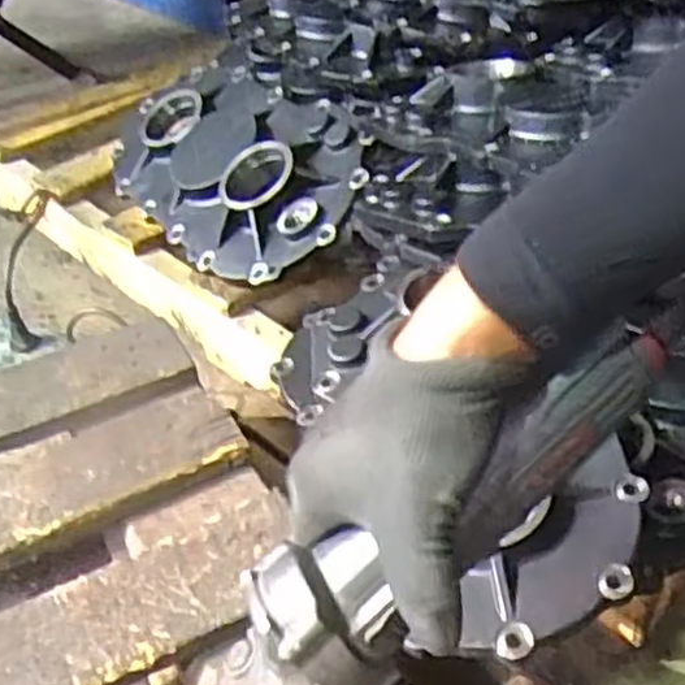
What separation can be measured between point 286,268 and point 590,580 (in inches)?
18.18

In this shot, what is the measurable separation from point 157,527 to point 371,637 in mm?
320

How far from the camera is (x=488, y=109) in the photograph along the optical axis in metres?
0.829

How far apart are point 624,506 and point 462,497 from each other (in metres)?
0.268

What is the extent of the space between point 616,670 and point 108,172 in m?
0.835

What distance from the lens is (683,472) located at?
66.5 centimetres

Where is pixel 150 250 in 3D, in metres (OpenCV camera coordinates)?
(-0.215, -0.103, 1.024)

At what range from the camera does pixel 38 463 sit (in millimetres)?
702

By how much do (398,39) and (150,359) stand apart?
1.407ft

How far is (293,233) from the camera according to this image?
35.43 inches

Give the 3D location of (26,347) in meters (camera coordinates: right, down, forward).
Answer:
(-0.341, 0.006, 0.990)

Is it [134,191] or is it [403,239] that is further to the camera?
[134,191]

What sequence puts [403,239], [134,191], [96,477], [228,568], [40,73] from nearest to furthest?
[228,568]
[96,477]
[403,239]
[134,191]
[40,73]

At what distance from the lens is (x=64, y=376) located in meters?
0.779

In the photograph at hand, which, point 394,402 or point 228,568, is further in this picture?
point 228,568

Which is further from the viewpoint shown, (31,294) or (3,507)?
(31,294)

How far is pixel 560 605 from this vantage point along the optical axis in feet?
1.810

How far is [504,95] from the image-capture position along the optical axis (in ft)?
2.660

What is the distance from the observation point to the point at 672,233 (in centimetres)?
33.2

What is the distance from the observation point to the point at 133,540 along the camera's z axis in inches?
25.89

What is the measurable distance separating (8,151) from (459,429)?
1.052 metres

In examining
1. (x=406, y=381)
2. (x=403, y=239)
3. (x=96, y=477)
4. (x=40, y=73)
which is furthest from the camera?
(x=40, y=73)

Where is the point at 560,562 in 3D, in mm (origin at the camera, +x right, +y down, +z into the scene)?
(141, 142, 572)
